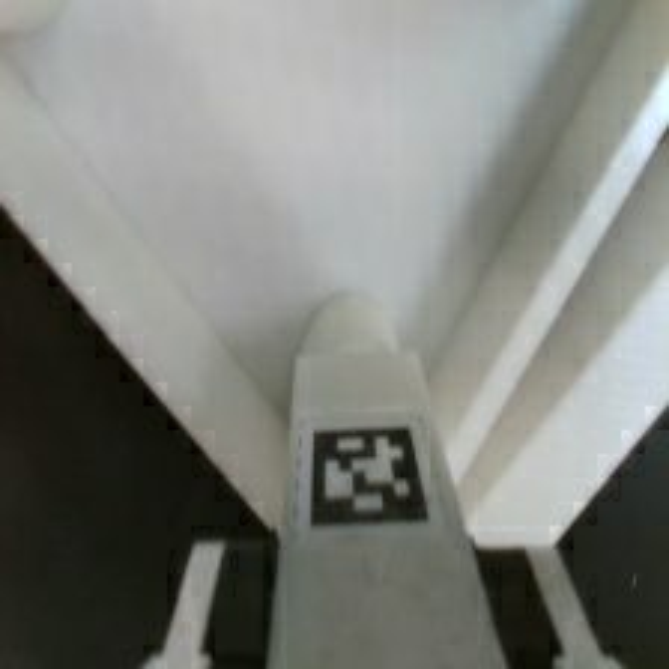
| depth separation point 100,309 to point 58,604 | 0.05 m |
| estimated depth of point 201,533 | 0.16 m |
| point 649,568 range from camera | 0.17 m |
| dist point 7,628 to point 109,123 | 0.11 m |
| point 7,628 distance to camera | 0.16 m |
